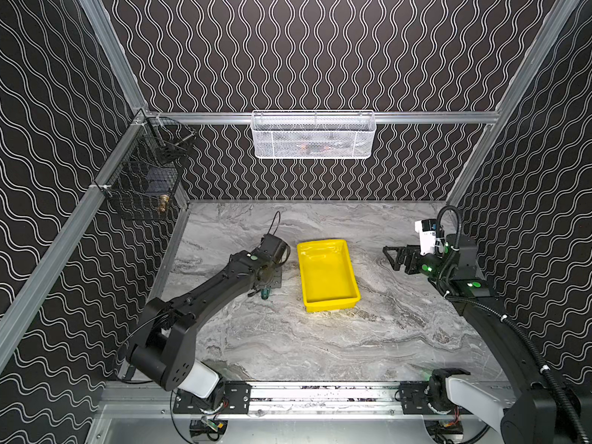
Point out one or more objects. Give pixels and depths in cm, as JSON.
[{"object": "aluminium frame corner post", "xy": [543, 33], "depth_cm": 76.2}, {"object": "aluminium horizontal back rail", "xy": [150, 118], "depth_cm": 92.6}, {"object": "black wire basket", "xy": [146, 176], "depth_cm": 93.0}, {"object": "aluminium left corner post", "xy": [99, 18], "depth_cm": 72.2}, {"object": "aluminium left side rail", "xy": [78, 237], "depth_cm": 63.7}]
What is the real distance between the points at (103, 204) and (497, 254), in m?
1.22
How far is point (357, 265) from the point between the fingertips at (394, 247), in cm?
24.0
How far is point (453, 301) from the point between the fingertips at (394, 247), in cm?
25.3
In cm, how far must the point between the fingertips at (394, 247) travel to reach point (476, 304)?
29.4
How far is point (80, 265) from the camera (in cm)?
68.7
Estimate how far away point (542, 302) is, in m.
0.77
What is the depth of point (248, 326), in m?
0.89
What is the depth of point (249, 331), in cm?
88.2
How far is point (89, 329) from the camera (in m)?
0.72
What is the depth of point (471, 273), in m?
0.62
